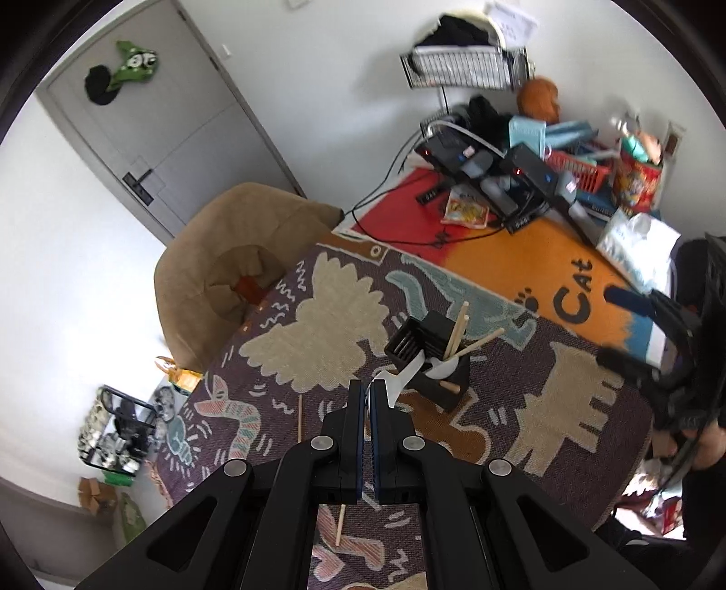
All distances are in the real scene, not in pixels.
Operator: how far apart the spot at pixel (583, 315) and the spot at pixel (303, 392)
Robot: roughly 17.7 inches
Operator: Give me the depth of the tan cushioned chair @ (236, 281).
Robot: 25.6 inches or so.
Operator: Judging by depth only, is the spot at pixel (583, 315) nearer to the viewer than the red basket @ (576, 167)?
Robot: yep
Operator: The spot at pixel (162, 384) or the spot at pixel (551, 411): which one is farther away from the camera?
Robot: The spot at pixel (162, 384) is more distant.
Operator: Measure the straight-line distance from the red basket @ (576, 167) to the tan cushioned chair @ (236, 281).
Robot: Best guess: 32.7 inches.
